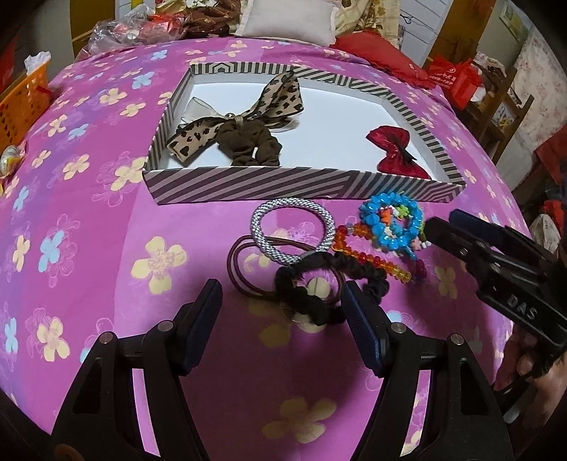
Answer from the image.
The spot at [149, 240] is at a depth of 0.134 m.
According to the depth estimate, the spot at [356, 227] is 0.163 m from the camera.
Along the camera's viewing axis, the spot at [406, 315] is 0.139 m out.
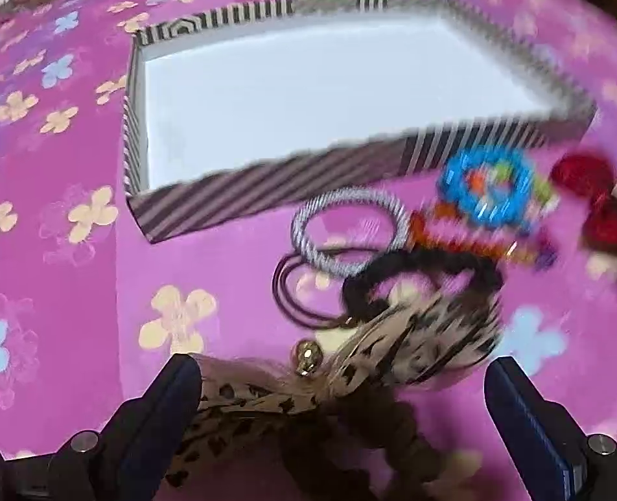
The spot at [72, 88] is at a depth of 0.309 m.
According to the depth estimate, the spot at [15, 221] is 0.217 m from the camera.
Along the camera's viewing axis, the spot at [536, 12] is 0.464 m out.
